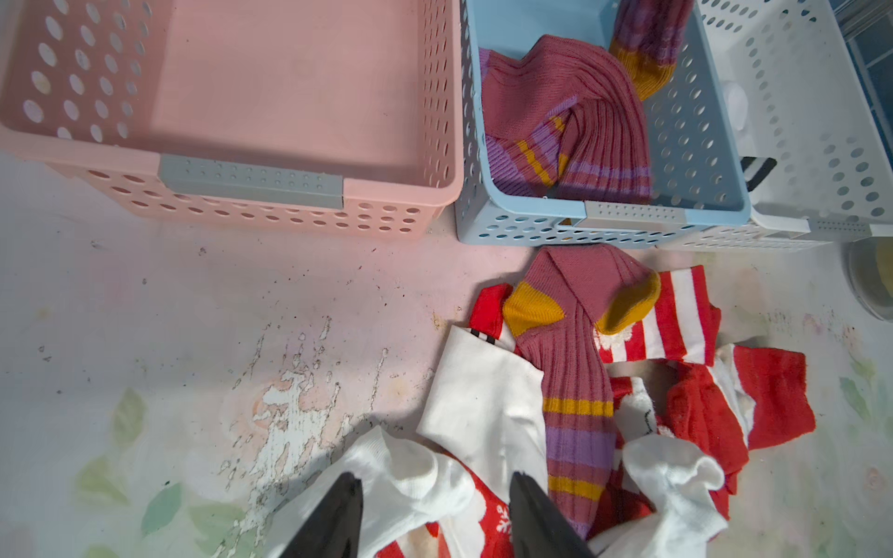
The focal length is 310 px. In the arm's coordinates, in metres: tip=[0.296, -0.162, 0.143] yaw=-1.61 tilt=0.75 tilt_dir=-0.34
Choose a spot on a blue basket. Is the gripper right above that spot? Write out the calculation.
Blue basket: at (531, 228)
Spot straight below the gripper: (386, 421)
Error right in the image: about 0.099 m
Error up in the image: about 0.130 m
Image right, in the arm's axes = (cos(yaw), sin(yaw)) = (cos(-1.61), sin(-1.61)) = (-0.039, -0.999)
Image up, in the arm's axes = (-sin(yaw), cos(yaw)) = (0.999, -0.039)
Move = error right * image right + error up * image up = 0.099 * (-0.039, -0.999) + 0.130 * (0.999, -0.039) = (0.126, -0.104) m
New position = tip + move = (0.296, -0.162) + (0.126, -0.104) = (0.422, -0.266) m
Distance to move = sqrt(0.126^2 + (-0.104)^2) = 0.163 m
Lined up (within 0.02 m)? 0.163 >= 0.02, so no
